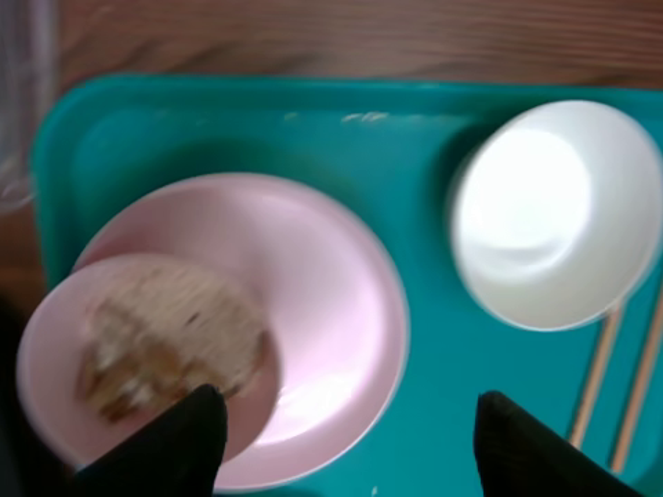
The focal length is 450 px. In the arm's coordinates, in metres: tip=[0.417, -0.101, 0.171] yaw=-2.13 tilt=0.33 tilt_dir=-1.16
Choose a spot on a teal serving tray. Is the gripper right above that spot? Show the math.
Teal serving tray: at (370, 140)
Spot straight below the gripper: (294, 255)
Gap right in the image ≈ 0.043 m
Gap up in the image ≈ 0.065 m
Image right, in the arm's axes = (cos(yaw), sin(yaw)) = (cos(-2.13), sin(-2.13)) = (-0.531, -0.848)
Image up, in the arm's axes = (-sin(yaw), cos(yaw)) = (0.848, -0.531)
Move = gap right * image right + gap up * image up = 0.043 * (-0.531, -0.848) + 0.065 * (0.848, -0.531) = (0.032, -0.071) m
Goal = tip + move = (0.417, -0.101) + (0.032, -0.071) = (0.449, -0.172) m
Distance to move = sqrt(0.032^2 + (-0.071)^2) = 0.078 m
Lined up (within 0.02 m)? 0.078 >= 0.02, so no
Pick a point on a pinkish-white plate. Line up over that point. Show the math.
Pinkish-white plate: at (250, 225)
Spot straight below the gripper: (294, 255)
Gap right in the image ≈ -0.025 m
Gap up in the image ≈ 0.017 m
Image right, in the arm's axes = (cos(yaw), sin(yaw)) = (cos(-2.13), sin(-2.13)) = (-0.531, -0.848)
Image up, in the arm's axes = (-sin(yaw), cos(yaw)) = (0.848, -0.531)
Move = gap right * image right + gap up * image up = -0.025 * (-0.531, -0.848) + 0.017 * (0.848, -0.531) = (0.028, 0.012) m
Goal = tip + move = (0.417, -0.101) + (0.028, 0.012) = (0.445, -0.089) m
Distance to move = sqrt(0.028^2 + 0.012^2) = 0.030 m
Lined up to begin with (within 0.02 m)? 0.030 >= 0.02, so no
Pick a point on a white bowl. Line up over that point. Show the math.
White bowl: at (561, 214)
Spot straight below the gripper: (294, 255)
Gap right in the image ≈ 0.165 m
Gap up in the image ≈ 0.023 m
Image right, in the arm's axes = (cos(yaw), sin(yaw)) = (cos(-2.13), sin(-2.13)) = (-0.531, -0.848)
Image up, in the arm's axes = (-sin(yaw), cos(yaw)) = (0.848, -0.531)
Move = gap right * image right + gap up * image up = 0.165 * (-0.531, -0.848) + 0.023 * (0.848, -0.531) = (-0.068, -0.152) m
Goal = tip + move = (0.417, -0.101) + (-0.068, -0.152) = (0.349, -0.253) m
Distance to move = sqrt((-0.068)^2 + (-0.152)^2) = 0.167 m
Lined up to begin with (within 0.02 m)? 0.167 >= 0.02, so no
